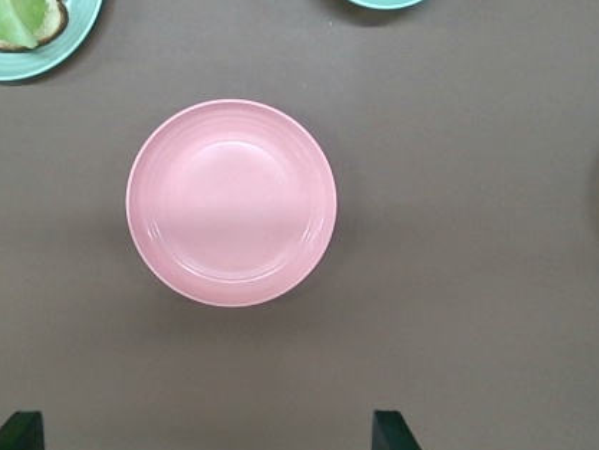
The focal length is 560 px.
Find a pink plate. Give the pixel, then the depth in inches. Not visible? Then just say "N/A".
(x=231, y=203), 21.2 in

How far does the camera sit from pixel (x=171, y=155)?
The camera is 20.5 in from pixel (x=171, y=155).

